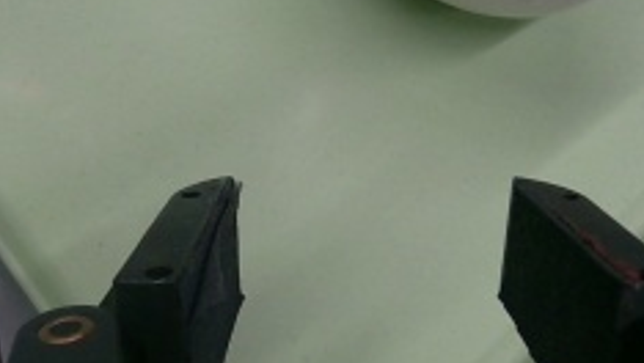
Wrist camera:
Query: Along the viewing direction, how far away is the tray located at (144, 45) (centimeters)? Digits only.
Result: 19.0
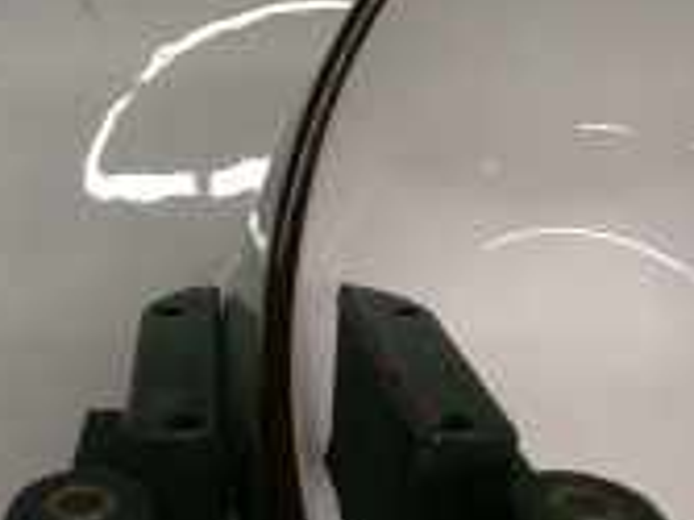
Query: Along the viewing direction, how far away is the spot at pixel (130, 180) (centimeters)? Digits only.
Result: 13.6
